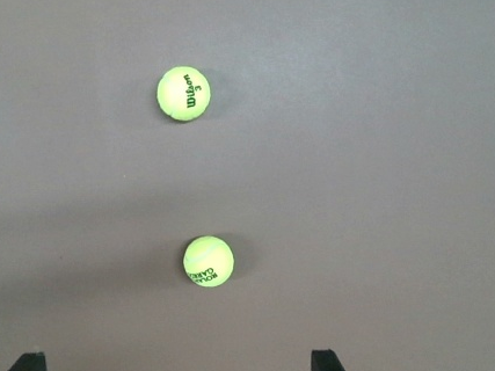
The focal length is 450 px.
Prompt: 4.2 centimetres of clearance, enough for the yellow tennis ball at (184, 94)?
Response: no

